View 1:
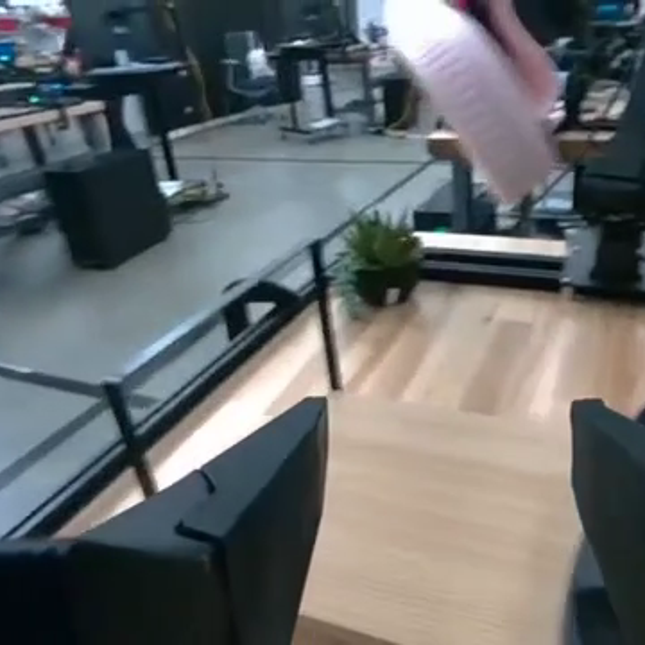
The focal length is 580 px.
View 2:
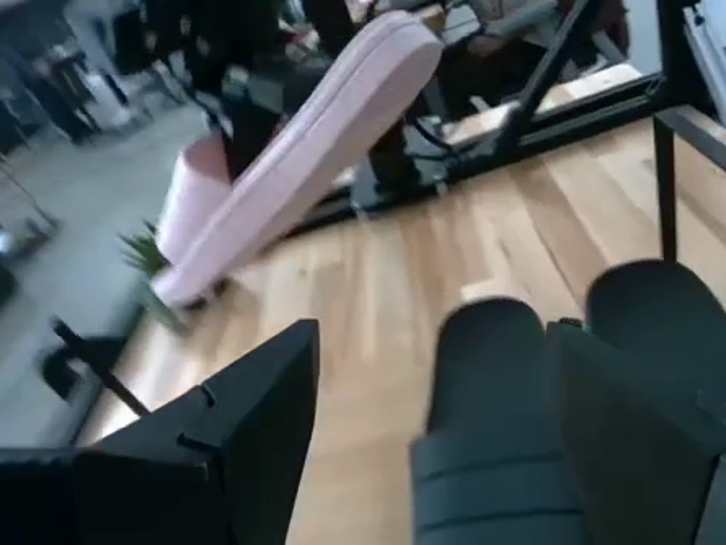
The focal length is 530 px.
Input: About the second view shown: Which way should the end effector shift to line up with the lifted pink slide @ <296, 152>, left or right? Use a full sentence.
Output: The lifted pink slide @ <296, 152> lies to the gripper's left.
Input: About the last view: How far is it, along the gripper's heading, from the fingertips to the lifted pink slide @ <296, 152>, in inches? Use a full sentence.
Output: Counting only the direction the gripper points, the lifted pink slide @ <296, 152> is ahead of the jaw tips by 6.5 in.
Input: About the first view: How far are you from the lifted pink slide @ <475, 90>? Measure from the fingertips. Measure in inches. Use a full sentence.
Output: The straight-line distance between the gripper tips and the lifted pink slide @ <475, 90> is 6.1 in.
